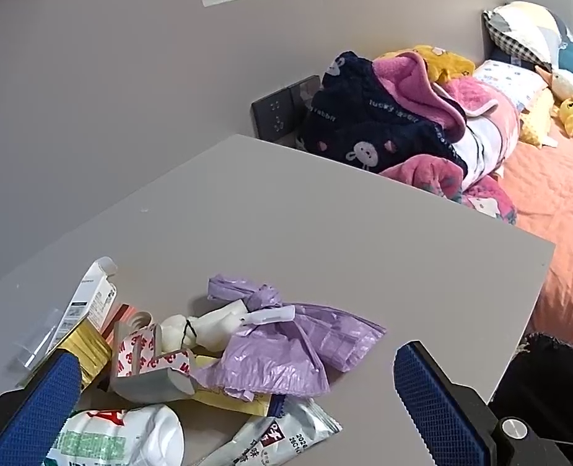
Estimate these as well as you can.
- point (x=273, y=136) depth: 66 cm.
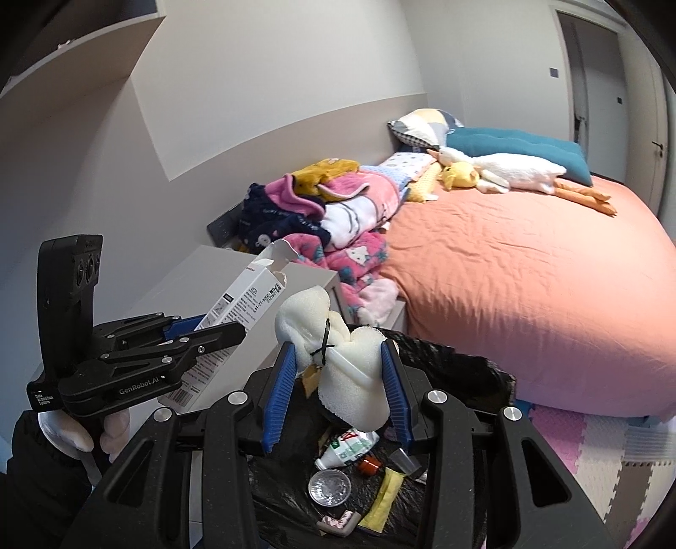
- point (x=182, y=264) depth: 63 cm.
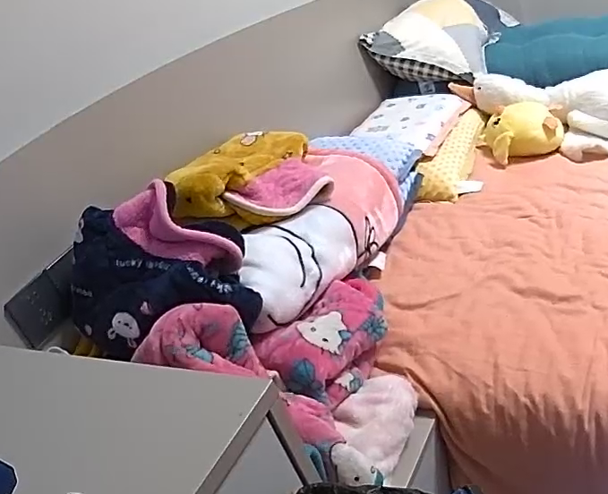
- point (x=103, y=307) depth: 71 cm.
